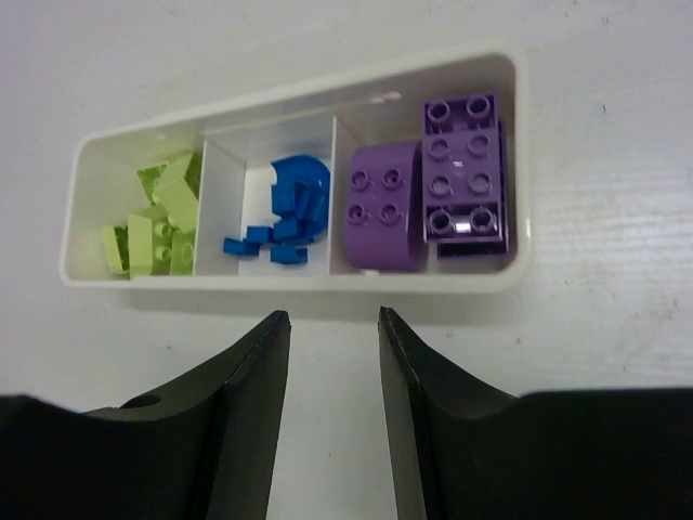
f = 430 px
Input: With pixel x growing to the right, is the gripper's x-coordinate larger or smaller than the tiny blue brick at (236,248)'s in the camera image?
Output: larger
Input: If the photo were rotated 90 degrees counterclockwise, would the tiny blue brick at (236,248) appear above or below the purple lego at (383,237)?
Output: below
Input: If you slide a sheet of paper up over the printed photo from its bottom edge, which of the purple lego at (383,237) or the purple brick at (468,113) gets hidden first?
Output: the purple lego
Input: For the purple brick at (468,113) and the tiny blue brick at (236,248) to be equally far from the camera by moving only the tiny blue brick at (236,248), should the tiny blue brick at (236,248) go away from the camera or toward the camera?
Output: toward the camera
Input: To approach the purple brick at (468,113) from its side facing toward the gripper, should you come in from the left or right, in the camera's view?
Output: left
